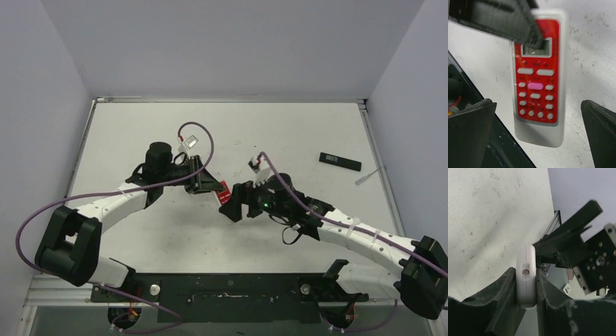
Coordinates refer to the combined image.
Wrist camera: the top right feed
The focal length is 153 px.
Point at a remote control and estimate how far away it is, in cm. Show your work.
Position in the image: (538, 87)
Edge pixels: (534, 143), (541, 10)
Span in pixels = sqrt((541 - 534)**2 + (143 - 10)**2) = 133 px
Real span ~ 12.9 cm
Depth = focal length * real span / span in pixels = 153 * 12.9 / 133 = 14.8 cm
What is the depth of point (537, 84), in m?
0.14
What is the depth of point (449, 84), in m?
0.41
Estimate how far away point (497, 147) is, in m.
0.36
